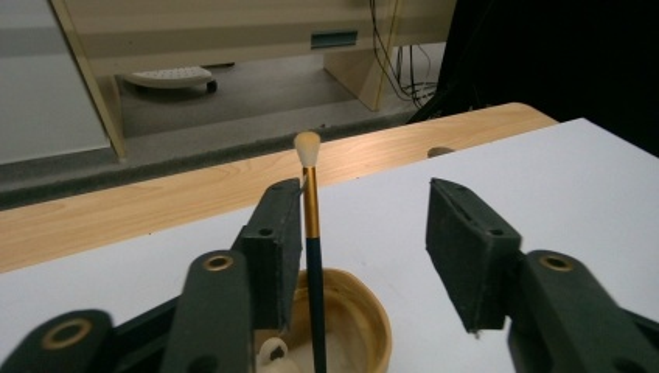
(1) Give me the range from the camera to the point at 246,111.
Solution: The camera is 163.1 cm from the point at 246,111.
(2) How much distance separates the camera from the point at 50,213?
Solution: Roughly 31.4 cm from the viewpoint.
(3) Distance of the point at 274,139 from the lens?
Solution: About 147.1 cm from the camera.
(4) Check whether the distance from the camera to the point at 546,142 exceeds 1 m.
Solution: No.
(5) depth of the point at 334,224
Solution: Depth: 30.7 cm.
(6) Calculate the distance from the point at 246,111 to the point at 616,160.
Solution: Somewhere around 146.9 cm.
